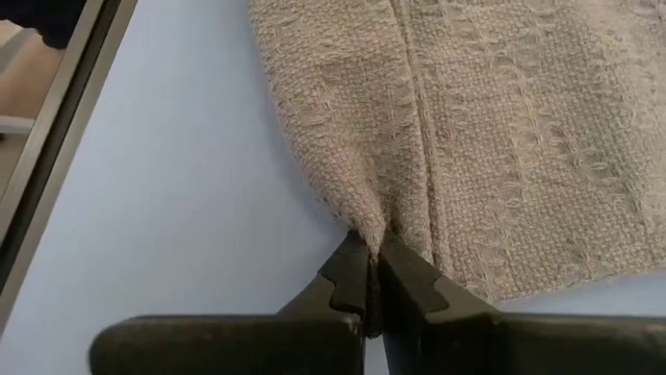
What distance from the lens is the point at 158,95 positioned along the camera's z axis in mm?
111

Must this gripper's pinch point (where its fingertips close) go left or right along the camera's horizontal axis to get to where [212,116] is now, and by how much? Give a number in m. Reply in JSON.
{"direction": "left", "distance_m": 0.051}

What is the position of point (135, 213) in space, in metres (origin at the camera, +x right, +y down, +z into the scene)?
(-0.061, 0.007, 0.104)

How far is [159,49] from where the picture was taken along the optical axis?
11.4 cm

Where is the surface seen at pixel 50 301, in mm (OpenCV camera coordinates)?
(-82, 33, 97)

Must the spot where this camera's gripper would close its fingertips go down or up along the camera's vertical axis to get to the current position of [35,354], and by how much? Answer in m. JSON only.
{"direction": "down", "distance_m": 0.028}

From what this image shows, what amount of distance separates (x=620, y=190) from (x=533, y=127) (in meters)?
0.036

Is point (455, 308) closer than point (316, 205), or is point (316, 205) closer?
point (455, 308)

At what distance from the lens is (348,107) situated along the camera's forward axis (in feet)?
0.372

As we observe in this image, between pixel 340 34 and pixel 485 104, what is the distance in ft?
0.186

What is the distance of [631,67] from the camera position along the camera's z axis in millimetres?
121

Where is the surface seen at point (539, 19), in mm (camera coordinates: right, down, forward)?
(76, -62, 123)

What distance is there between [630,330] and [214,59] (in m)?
0.123

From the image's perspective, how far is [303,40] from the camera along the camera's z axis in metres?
0.114

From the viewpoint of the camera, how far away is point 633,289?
11.6cm

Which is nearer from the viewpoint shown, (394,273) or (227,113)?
(394,273)

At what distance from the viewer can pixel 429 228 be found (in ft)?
0.365

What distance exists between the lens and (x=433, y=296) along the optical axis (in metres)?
0.065

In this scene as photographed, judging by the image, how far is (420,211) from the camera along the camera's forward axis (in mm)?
111

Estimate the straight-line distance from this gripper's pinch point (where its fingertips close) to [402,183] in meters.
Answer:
0.024

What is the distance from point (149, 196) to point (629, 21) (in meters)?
0.183

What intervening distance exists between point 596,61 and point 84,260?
7.21 inches

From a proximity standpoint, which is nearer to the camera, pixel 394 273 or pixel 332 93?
pixel 394 273

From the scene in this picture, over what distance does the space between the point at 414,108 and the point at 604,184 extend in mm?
72

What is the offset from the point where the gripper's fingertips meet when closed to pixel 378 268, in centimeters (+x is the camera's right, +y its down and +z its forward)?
(0.1, 0.3, -1.9)
